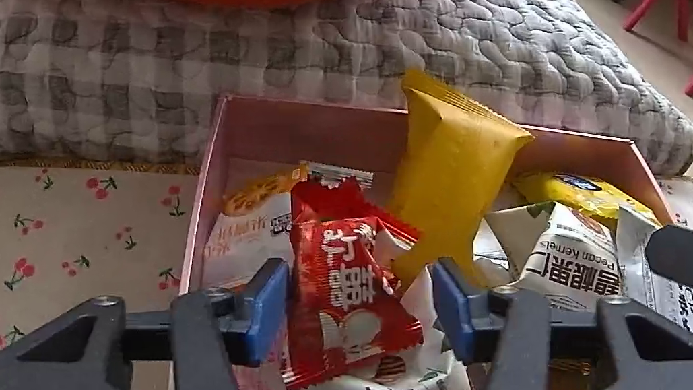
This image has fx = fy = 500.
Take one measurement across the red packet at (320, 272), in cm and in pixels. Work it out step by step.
True size: about 5.2 cm
Edge pixels: (301, 223), (356, 365)
Size in pixels = sqrt((356 - 301)^2 + (365 - 223)^2) = 152 px
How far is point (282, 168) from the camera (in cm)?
26.7
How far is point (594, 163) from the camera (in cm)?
29.1
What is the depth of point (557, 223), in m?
0.194
